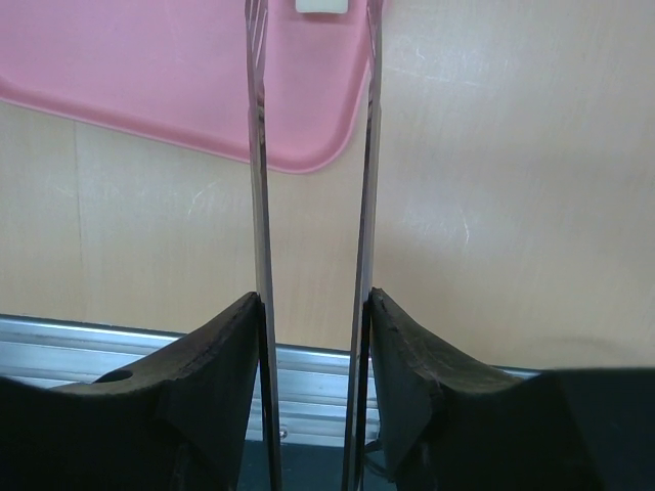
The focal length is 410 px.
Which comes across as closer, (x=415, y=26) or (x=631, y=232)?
(x=415, y=26)

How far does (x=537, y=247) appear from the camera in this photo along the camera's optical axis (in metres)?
0.277

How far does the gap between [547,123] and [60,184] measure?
302 mm

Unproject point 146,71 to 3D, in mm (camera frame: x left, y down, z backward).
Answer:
(102, -100, -225)

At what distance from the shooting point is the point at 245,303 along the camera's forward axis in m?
0.129

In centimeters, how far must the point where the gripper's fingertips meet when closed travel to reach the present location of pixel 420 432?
8.3

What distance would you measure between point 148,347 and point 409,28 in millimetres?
270

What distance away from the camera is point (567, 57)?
235 millimetres

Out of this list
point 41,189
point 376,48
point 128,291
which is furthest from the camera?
point 128,291

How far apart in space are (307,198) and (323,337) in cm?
10.3

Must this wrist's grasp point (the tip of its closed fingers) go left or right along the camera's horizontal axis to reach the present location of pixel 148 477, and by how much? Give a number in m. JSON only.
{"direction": "left", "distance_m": 0.023}

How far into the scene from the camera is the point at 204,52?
0.223m

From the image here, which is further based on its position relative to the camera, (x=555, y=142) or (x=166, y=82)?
(x=555, y=142)

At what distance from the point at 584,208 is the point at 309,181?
18.5cm

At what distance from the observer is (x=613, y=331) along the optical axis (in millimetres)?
306

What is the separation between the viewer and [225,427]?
0.323ft

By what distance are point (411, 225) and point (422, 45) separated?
108 millimetres

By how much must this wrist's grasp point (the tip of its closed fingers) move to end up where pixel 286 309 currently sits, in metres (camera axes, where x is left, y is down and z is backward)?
(0.025, 0.024, -0.135)

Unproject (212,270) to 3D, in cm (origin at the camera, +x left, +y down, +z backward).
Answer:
(7.8, 1.5, -27.1)

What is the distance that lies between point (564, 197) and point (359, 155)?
0.140 metres

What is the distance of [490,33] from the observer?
0.228 m

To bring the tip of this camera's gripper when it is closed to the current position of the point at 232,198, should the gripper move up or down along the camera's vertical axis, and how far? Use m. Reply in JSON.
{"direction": "up", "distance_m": 0.050}

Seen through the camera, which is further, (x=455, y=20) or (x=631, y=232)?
(x=631, y=232)

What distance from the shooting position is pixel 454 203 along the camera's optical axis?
0.263 meters

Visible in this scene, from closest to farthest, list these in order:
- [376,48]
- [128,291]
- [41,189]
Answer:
[376,48]
[41,189]
[128,291]

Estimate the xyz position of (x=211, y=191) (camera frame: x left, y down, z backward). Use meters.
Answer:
(0.074, -0.035, -0.252)

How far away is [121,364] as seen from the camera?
0.963 feet
